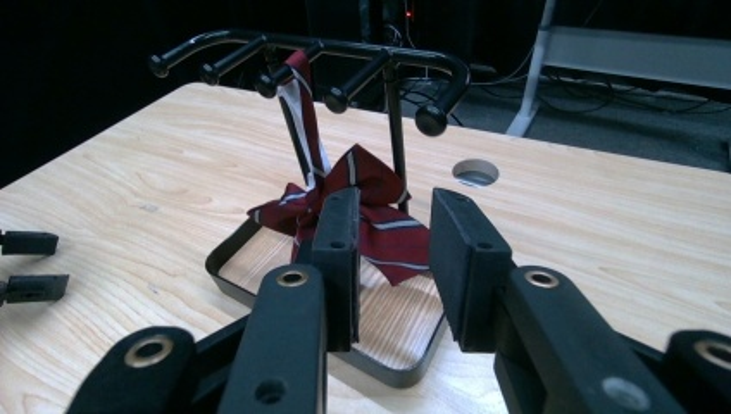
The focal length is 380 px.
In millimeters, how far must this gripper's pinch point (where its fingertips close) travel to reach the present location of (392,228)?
148

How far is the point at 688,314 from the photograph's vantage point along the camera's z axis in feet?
0.883

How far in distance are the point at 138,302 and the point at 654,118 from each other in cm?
188.4

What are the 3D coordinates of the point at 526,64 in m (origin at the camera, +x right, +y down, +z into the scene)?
(0.753, -0.663, 1.721)

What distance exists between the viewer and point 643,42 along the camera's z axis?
1.249m

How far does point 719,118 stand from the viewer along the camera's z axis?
1.474 m

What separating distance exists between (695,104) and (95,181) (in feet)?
6.843

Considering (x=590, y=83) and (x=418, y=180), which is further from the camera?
(x=590, y=83)

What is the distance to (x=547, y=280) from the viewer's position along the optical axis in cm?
7.2

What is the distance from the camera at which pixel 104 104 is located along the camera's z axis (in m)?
1.036

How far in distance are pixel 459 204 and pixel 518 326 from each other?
0.124 ft

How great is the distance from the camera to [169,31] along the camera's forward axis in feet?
3.815

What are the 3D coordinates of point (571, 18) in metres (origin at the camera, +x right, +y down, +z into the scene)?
(0.846, -0.774, 1.512)

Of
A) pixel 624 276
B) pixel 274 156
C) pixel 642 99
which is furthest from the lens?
pixel 642 99

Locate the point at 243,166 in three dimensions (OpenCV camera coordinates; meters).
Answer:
(-0.149, -0.052, 0.465)

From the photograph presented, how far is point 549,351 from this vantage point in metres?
0.055

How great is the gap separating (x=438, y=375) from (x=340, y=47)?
8.62 inches

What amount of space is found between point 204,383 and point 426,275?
257 mm

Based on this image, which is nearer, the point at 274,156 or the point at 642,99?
the point at 274,156

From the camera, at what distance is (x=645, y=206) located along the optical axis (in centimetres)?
34.9

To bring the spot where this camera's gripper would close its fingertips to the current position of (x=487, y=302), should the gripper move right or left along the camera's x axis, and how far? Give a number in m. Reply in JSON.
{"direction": "right", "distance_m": 0.017}

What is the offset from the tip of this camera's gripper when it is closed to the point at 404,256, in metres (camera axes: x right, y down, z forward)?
(0.020, 0.027, 0.161)

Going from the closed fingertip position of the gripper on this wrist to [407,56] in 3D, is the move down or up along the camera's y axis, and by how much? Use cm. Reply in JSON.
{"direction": "up", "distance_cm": 8.5}

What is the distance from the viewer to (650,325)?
10.47 inches

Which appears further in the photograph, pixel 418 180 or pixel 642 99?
pixel 642 99

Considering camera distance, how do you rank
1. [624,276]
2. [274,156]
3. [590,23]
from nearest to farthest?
[624,276], [274,156], [590,23]

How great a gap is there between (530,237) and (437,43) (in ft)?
5.216
